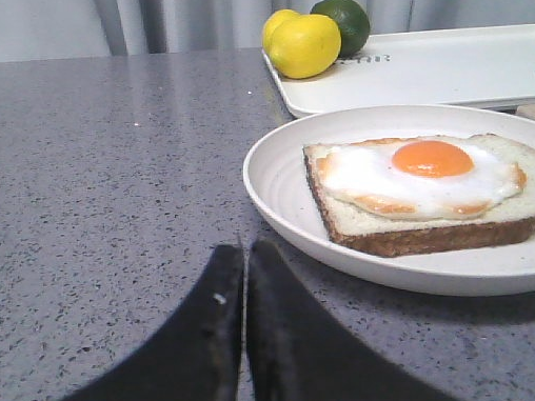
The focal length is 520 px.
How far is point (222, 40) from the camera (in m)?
0.724
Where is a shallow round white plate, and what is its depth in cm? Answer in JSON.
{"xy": [518, 274], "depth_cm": 19.2}
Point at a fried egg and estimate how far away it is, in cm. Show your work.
Position in the image: (441, 177)
Edges: (320, 181), (525, 175)
Apparent size = sqrt((525 - 320)**2 + (181 - 175)**2) = 205 px
Real size ~ 10.7 cm
Depth = focal length * real size / apparent size = 520 * 10.7 / 205 = 27.1 cm
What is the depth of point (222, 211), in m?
0.304
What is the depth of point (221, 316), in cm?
8.7
